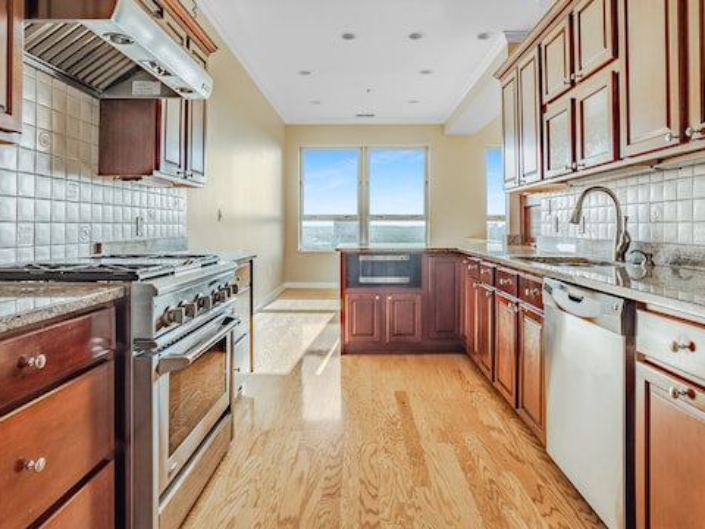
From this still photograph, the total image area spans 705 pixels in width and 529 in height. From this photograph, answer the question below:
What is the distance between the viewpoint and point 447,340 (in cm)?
395

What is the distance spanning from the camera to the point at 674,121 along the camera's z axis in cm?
171

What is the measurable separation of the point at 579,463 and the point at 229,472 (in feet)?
4.58

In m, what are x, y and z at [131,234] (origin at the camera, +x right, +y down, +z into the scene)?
(-1.24, -0.17, 2.69)

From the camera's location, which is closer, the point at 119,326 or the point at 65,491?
the point at 65,491

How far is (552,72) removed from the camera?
9.03ft

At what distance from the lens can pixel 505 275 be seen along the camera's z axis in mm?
2661

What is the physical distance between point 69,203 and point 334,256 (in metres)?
6.35

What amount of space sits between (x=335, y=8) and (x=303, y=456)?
3557mm

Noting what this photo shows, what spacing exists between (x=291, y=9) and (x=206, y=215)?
1890 mm

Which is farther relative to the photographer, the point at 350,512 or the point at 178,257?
the point at 178,257

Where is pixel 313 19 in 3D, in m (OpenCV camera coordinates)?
(-0.35, -2.18, 4.27)

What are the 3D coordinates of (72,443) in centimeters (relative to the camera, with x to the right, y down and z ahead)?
(-68, 43, 116)

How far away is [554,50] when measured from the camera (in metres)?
2.71

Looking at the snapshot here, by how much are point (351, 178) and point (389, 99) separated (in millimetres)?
1962

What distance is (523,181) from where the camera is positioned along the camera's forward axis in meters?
3.31

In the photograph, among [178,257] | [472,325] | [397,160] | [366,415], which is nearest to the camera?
[178,257]

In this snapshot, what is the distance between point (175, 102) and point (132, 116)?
0.76 feet

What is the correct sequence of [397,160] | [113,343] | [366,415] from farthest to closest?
1. [397,160]
2. [366,415]
3. [113,343]

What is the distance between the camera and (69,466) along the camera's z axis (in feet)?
3.77

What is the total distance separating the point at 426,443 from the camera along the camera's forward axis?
2.32 meters

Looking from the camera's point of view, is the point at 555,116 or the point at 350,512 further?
the point at 555,116

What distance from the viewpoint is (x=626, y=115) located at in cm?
205
